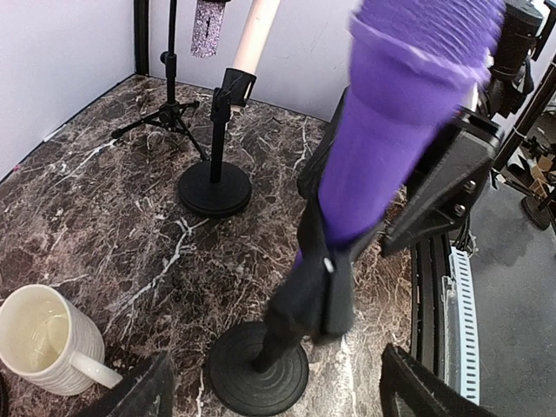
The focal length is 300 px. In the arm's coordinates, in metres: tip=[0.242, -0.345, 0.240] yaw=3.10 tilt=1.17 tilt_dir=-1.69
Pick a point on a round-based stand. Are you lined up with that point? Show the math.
Round-based stand: pixel (249, 393)
Where the gripper would land if lowered straight down: (237, 410)
Error right in the image: about 0.011 m
Error up in the image: about 0.019 m
Image right, in the arm's axes = (cos(yaw), sin(yaw)) = (cos(3.10), sin(3.10)) = (-0.999, 0.042)
Image up, in the arm's axes = (-sin(yaw), cos(yaw)) = (-0.042, -0.999)
Move = error right * image right + error up * image up = 0.011 * (-0.999, 0.042) + 0.019 * (-0.042, -0.999) = (-0.012, -0.019) m
Target = tip + move = (0.242, -0.345) + (-0.012, -0.019) = (0.230, -0.364) m
Length of the move = sqrt((-0.012)^2 + (-0.019)^2) = 0.022 m
Lined up (within 0.02 m)? 0.022 >= 0.02, so no
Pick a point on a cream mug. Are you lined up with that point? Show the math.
Cream mug: pixel (50, 343)
Where the gripper would land if lowered straight down: (237, 410)
Error right in the image: about -0.215 m
Error up in the image: about 0.034 m
Image right, in the arm's axes = (cos(yaw), sin(yaw)) = (cos(3.10), sin(3.10)) = (-0.999, 0.042)
Image up, in the arm's axes = (-sin(yaw), cos(yaw)) = (-0.042, -0.999)
Move = error right * image right + error up * image up = -0.215 * (-0.999, 0.042) + 0.034 * (-0.042, -0.999) = (0.213, -0.043) m
Target = tip + move = (0.242, -0.345) + (0.213, -0.043) = (0.455, -0.388) m
Length of the move = sqrt(0.213^2 + (-0.043)^2) = 0.217 m
Lined up (within 0.02 m)? 0.217 >= 0.02, so no
